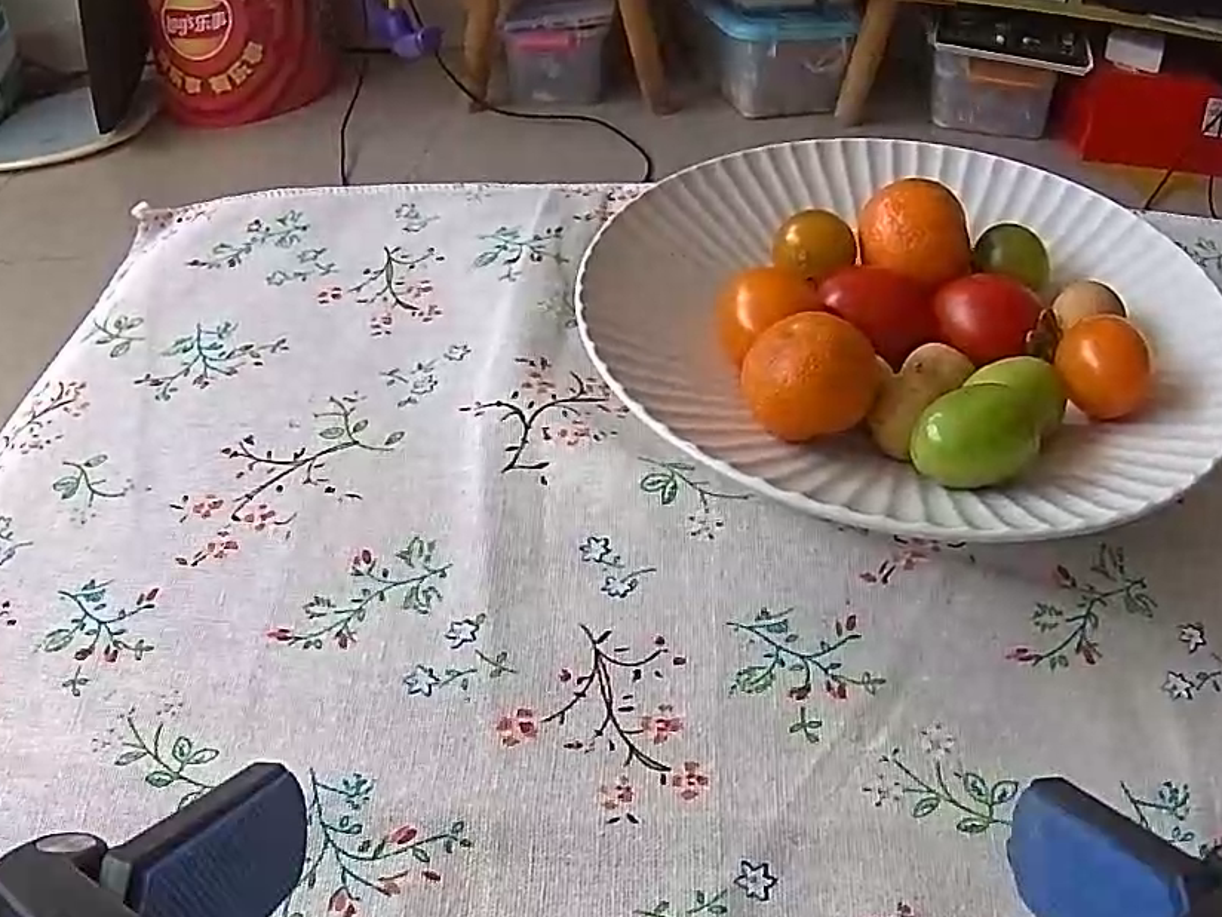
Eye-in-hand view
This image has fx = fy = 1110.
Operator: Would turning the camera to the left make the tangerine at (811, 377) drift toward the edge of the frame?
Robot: yes
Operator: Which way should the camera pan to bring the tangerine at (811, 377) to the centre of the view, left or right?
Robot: right
